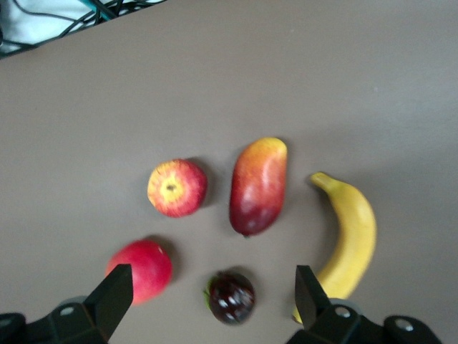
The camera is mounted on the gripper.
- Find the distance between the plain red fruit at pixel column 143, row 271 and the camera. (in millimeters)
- The plain red fruit at pixel column 143, row 271 sits about 327mm away.
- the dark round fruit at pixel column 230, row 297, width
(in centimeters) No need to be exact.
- Maybe 6cm.
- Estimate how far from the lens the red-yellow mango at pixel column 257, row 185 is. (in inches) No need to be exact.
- That's 12in.
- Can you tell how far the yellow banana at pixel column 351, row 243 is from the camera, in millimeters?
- The yellow banana at pixel column 351, row 243 sits about 326mm away.
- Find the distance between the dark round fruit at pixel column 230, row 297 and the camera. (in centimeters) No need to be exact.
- It's about 33cm away.
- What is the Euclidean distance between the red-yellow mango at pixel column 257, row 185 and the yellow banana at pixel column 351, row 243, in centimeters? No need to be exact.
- Straight line: 13cm.
